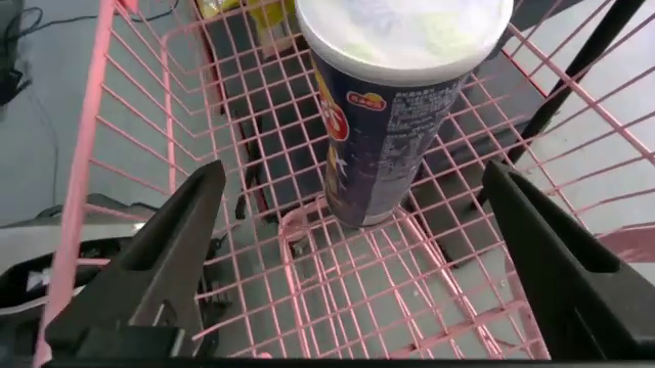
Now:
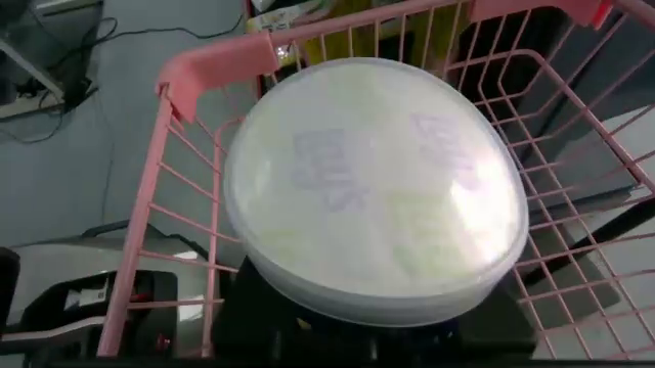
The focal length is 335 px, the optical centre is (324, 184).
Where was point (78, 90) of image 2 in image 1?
[8, 83]
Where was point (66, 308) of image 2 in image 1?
[28, 289]
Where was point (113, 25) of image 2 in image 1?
[37, 14]
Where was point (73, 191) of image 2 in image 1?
[18, 187]
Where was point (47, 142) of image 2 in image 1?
out of view
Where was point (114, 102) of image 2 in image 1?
[51, 94]
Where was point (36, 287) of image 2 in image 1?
out of view
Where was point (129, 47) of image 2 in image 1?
[60, 37]
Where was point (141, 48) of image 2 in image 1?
[74, 37]
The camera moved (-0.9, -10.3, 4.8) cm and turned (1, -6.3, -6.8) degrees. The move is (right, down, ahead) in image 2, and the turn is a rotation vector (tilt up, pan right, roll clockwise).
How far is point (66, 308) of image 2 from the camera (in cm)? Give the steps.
Match in image 1: (28, 289)
Lens distortion: small
Corrected for the turn = (28, 289) rotated by (-1, 6.3, 6.8) degrees = (77, 255)
Shift in y = 255 - 308 = -53 px
Pixels from centre = 255 - 184 = 71 px
Depth = (focal length * move down - pixels from centre * move ahead) / shift = (335 * (-10.3) - 71 * 4.8) / (-53) = (-3450.5 - 340.8) / (-53) = -3791.3 / (-53) = 71.5 cm
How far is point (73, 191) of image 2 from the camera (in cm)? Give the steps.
Match in image 1: (18, 187)
Lens distortion: small
Corrected for the turn = (18, 187) rotated by (-1, 6.3, 6.8) degrees = (81, 161)
Shift in y = 161 - 191 = -30 px
Pixels from centre = 161 - 184 = -23 px
Depth = (focal length * move down - pixels from centre * move ahead) / shift = (335 * (-10.3) - (-23) * 4.8) / (-30) = (-3450.5 - (-110.4)) / (-30) = -3340.1 / (-30) = 111.3 cm
